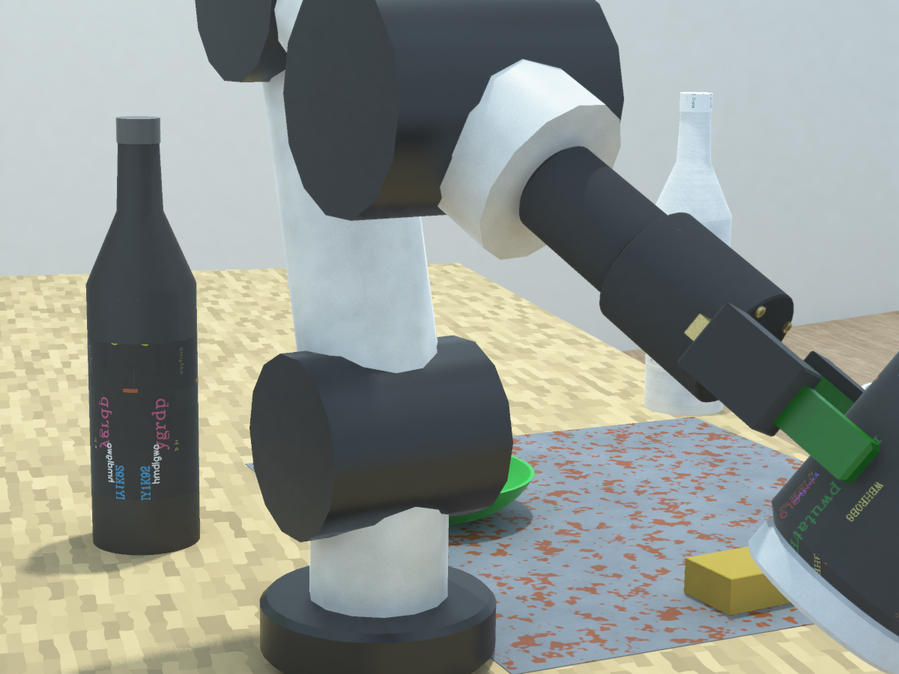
Between the bottle at x=142, y=365 and the spot at x=16, y=361, what's closest to the camera?
Answer:
bottle at x=142, y=365
What's the depth of the spot at x=715, y=410 in this frame (m)?
Answer:
1.63
quick check: the spot at x=671, y=98 or the spot at x=258, y=447 closer to cam?
Answer:
spot at x=258, y=447
Which object lies further away from the lens, the spot at x=649, y=86 or the spot at x=153, y=148?
Answer:
spot at x=649, y=86
What distance separates the spot at x=177, y=603 from the camera (m)?
Answer:
1.10
